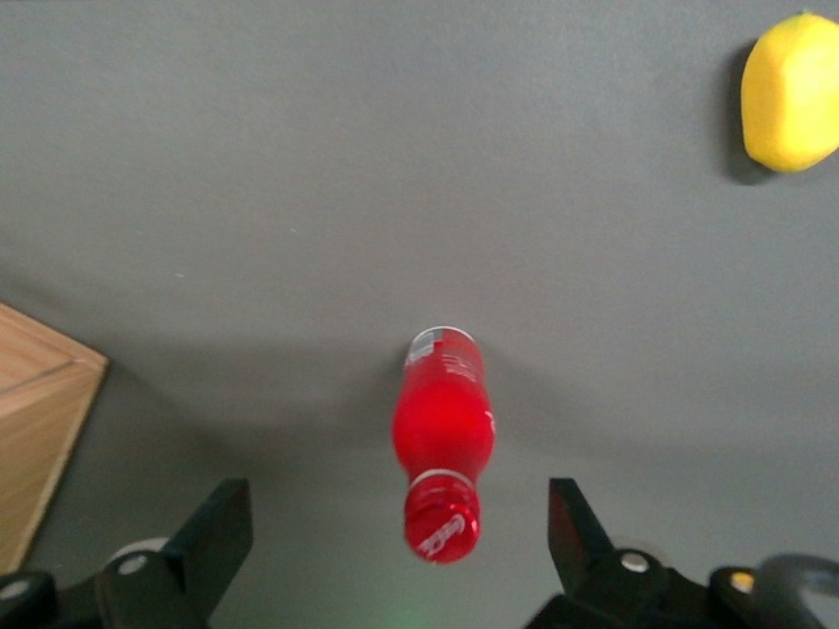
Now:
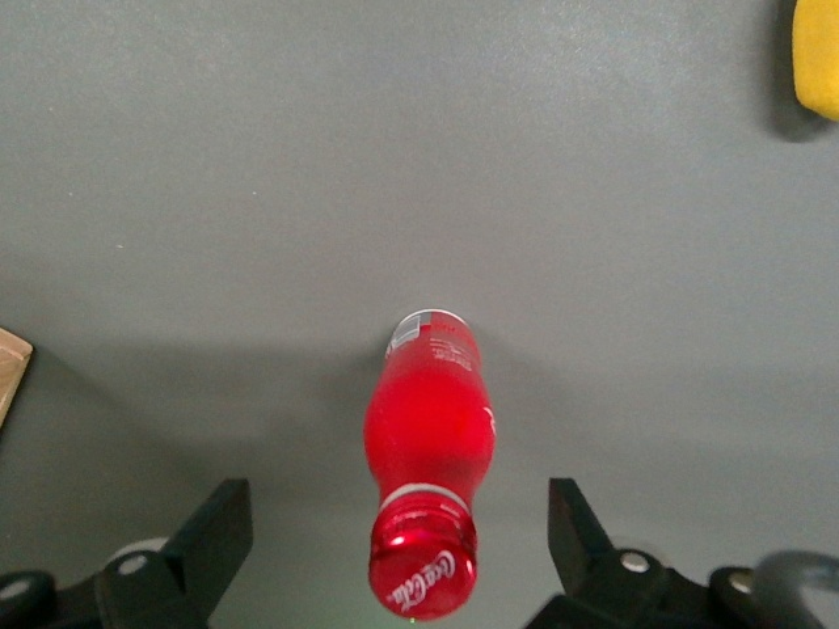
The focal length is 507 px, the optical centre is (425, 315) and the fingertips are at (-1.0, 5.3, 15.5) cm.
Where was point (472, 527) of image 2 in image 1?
[476, 502]
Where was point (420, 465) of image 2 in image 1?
[438, 456]
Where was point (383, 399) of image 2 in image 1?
[407, 404]
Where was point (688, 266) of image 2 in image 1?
[661, 288]
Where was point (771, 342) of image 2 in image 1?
[735, 350]
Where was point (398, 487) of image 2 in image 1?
[422, 472]
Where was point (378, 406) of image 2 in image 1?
[403, 410]
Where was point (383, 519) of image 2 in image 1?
[413, 494]
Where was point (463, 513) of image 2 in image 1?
[470, 489]
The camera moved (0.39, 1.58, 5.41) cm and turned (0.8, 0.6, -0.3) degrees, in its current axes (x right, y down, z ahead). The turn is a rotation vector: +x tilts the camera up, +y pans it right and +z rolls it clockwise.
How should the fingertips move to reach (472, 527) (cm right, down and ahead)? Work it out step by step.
In image 1: (476, 502)
Lens distortion: small
With the camera's turn undone = (476, 502) rotated by (-0.8, -0.6, 0.3) degrees = (470, 510)
Disparity in y = 510 - 527 = -17 px
Pixels from centre = 510 - 315 = 195 px
Depth = (focal length × move down - pixels from centre × move ahead) / disparity = (507 × 1.58 - 195 × 5.41) / (-17) = (801.06 - 1054.95) / (-17) = -253.89 / (-17) = 14.9 cm
Right of the camera = (x - centre x) × depth / focal length = (472 - 425) × 14.9 / 507 = 1.4 cm
Down from the camera = (y - centre y) × depth / focal length = (527 - 315) × 14.9 / 507 = 6.2 cm
From the fingertips = (right, down, depth) - fingertips = (1.4, 6.2, 14.9) - (-1.0, 5.3, 15.5) = (2.4, 0.9, -0.6) cm
Would the fingertips close on that exact spot? maybe
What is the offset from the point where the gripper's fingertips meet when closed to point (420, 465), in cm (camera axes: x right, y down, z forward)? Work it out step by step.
In image 1: (438, 456)
Lens distortion: small, but the parallax is too slight for a reliable depth
Estimated depth ≈ 15.8 cm
Right of the camera = (x - centre x) × depth / focal length = (420 - 425) × 15.8 / 507 = -0.2 cm
Down from the camera = (y - centre y) × depth / focal length = (465 - 315) × 15.8 / 507 = 4.7 cm
From the fingertips = (right, down, depth) - fingertips = (-0.2, 4.7, 15.8) - (-1.0, 5.3, 15.5) = (0.8, -0.6, 0.3) cm
Would the fingertips close on that exact spot? yes
